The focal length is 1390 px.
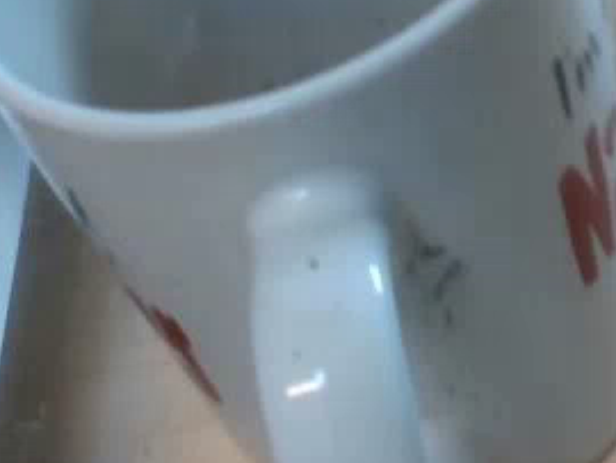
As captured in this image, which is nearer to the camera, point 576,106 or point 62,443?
point 576,106

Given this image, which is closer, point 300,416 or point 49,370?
point 300,416

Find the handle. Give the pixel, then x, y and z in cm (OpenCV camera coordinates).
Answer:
(370, 461), at (0.6, 2.4, 14.5)

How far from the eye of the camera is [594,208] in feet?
0.621

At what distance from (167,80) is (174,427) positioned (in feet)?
0.219

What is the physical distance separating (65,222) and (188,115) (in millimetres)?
145

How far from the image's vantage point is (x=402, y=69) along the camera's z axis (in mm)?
157

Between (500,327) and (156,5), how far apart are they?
0.073 meters

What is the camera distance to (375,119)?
0.523 ft

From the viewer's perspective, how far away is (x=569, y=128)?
0.583 feet

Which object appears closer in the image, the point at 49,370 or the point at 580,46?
the point at 580,46

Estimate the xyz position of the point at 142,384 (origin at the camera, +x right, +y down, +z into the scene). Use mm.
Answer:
(-31, 29, 263)

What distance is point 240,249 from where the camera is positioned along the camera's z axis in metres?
0.170

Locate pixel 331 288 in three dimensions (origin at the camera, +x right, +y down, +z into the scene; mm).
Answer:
(3, 6, 151)

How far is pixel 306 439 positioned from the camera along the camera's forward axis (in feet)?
0.478

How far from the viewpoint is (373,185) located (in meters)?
0.164

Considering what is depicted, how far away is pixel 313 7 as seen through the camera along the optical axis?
0.748 feet

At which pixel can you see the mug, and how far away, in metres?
[391,142], 0.162 metres

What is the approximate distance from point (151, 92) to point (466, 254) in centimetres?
6.5
